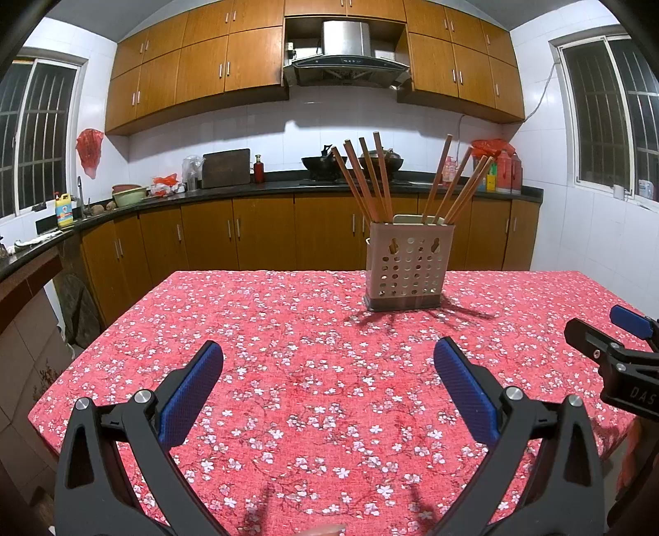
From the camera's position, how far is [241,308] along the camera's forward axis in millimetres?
406

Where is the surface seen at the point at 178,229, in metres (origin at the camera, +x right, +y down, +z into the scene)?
(-0.982, -0.254, 1.441)

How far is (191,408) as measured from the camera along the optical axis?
0.242 ft

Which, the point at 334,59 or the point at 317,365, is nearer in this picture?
the point at 317,365

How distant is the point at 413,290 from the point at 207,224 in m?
1.416

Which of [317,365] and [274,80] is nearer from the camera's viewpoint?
[317,365]

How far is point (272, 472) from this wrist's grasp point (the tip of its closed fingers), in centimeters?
13.9

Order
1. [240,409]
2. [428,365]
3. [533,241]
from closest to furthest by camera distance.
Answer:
[240,409], [428,365], [533,241]

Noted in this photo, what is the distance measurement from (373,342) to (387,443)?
152mm

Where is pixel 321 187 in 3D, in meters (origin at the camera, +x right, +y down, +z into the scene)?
(-0.045, -0.463, 1.414)

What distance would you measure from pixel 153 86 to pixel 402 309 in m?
2.235

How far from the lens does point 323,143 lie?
5.996ft

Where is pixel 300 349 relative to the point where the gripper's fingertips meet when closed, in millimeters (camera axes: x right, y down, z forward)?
(-36, 68, 178)

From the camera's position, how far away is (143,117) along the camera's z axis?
132.2cm

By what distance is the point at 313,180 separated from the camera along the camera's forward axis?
1.650 m

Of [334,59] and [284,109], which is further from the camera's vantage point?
[284,109]

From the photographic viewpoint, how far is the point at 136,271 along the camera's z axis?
4.512 ft

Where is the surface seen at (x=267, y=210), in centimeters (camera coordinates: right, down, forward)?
(-35.8, -33.8, 144.2)

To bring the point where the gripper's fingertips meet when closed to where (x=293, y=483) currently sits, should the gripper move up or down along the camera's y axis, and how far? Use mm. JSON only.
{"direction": "down", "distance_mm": 133}

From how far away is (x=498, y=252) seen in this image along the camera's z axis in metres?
1.608

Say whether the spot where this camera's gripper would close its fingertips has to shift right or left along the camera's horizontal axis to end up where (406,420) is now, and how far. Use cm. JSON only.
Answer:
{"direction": "right", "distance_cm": 7.4}

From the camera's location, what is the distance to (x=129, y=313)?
357 mm

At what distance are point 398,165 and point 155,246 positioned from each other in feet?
5.836

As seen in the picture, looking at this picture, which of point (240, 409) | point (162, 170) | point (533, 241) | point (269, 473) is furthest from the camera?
point (162, 170)

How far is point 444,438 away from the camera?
175 millimetres

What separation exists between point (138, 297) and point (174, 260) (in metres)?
0.388

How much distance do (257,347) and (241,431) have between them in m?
0.132
